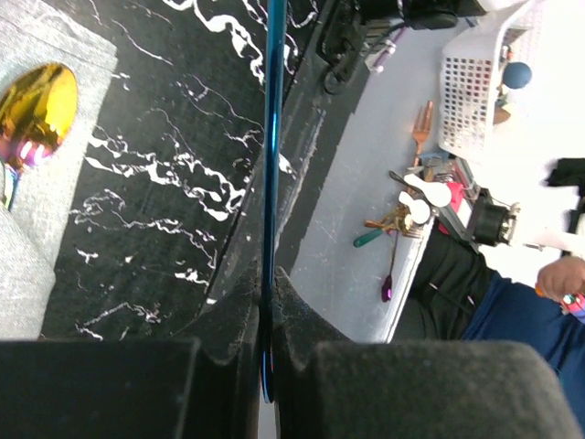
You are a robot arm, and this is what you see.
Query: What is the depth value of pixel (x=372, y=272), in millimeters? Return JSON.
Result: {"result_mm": 700}
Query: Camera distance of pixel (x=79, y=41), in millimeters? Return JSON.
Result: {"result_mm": 231}
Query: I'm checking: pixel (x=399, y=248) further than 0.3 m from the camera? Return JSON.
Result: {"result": true}
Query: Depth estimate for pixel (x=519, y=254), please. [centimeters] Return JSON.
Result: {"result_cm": 104.5}
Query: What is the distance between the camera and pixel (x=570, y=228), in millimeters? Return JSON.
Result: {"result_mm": 1992}
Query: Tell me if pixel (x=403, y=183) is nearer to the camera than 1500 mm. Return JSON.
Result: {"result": true}
